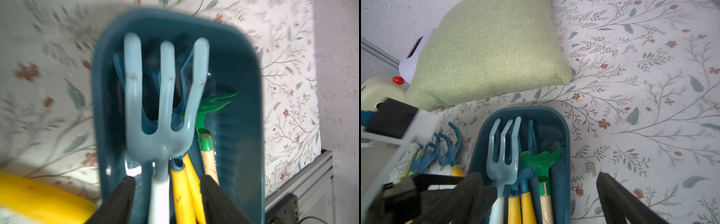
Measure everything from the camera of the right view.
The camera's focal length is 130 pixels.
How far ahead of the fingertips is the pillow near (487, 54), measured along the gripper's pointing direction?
0.194 m
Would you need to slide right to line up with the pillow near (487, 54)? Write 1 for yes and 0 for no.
0
